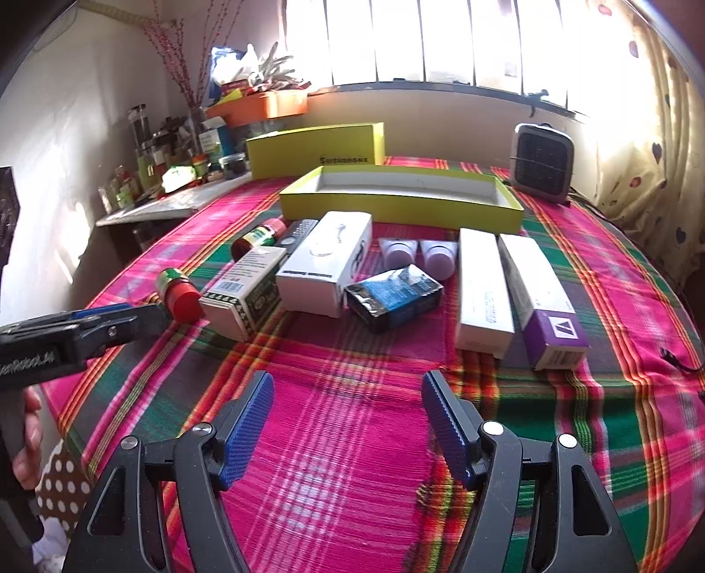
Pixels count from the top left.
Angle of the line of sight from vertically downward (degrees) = 53
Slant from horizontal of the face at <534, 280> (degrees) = 1
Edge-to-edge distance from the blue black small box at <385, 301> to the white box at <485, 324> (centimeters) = 1.1
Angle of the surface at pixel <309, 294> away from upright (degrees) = 4
